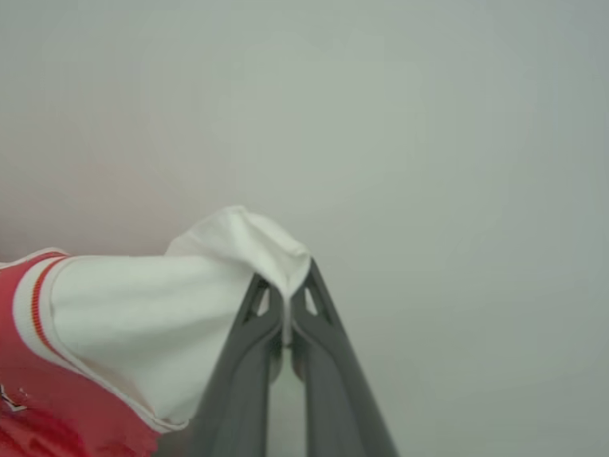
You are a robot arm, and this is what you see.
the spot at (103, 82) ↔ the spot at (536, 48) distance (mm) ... 218
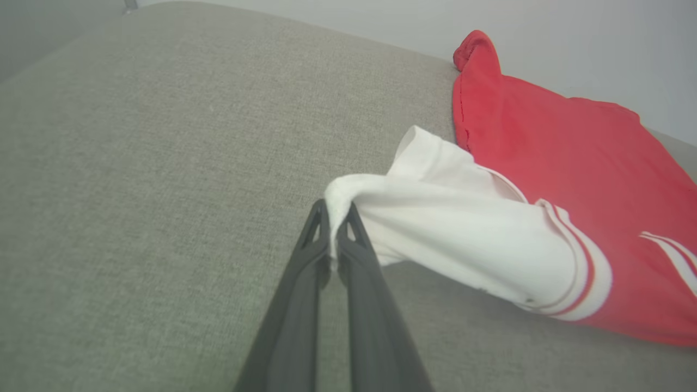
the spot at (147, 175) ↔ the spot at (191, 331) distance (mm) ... 104
